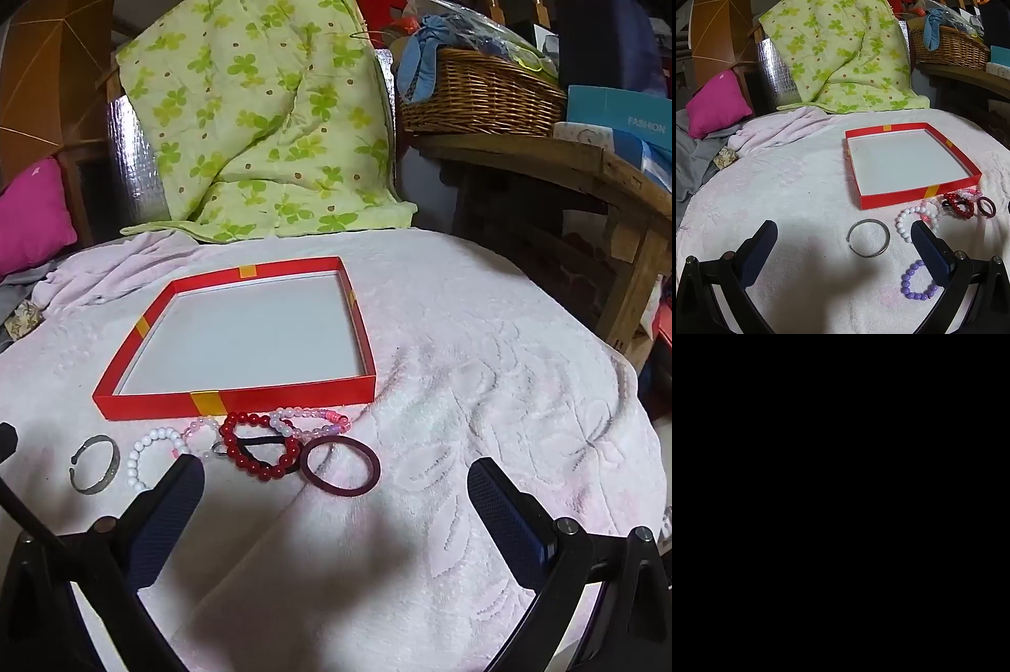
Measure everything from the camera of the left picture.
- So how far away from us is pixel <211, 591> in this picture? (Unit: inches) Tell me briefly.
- In camera coordinates, pixel <211, 591> has a depth of 5.3 in.
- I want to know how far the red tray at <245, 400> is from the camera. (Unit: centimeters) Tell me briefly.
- The range from the camera to the red tray at <245, 400> is 24.3 cm.
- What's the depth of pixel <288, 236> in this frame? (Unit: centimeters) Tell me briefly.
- The distance from the camera to pixel <288, 236> is 70.8 cm.
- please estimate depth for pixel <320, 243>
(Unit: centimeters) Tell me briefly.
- Relative to the camera, pixel <320, 243> sits at a depth of 63.3 cm.
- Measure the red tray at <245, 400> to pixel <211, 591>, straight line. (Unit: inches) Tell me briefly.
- The actual distance between the red tray at <245, 400> and pixel <211, 591> is close to 5.8 in.
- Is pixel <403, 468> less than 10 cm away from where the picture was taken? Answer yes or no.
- no
